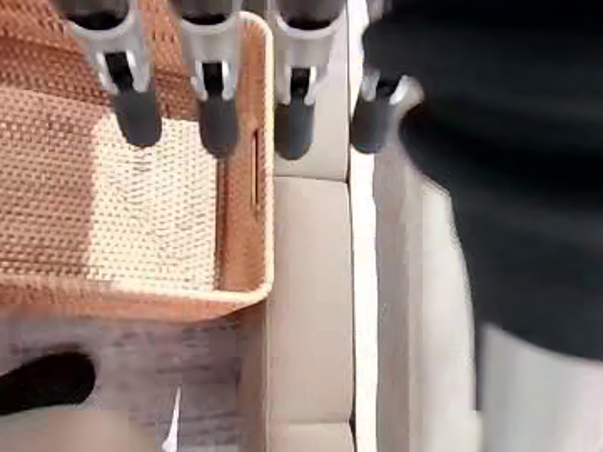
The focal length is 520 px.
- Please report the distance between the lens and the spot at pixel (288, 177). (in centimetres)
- About 50.6 centimetres.
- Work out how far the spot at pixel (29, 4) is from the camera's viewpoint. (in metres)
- About 0.510 metres.
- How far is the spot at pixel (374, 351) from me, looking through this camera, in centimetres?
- About 45.5 centimetres.
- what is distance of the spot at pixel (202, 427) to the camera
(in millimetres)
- About 625 millimetres.
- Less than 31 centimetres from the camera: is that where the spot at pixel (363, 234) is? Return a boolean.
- False
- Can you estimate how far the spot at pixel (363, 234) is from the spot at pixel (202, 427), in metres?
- About 0.334 metres.
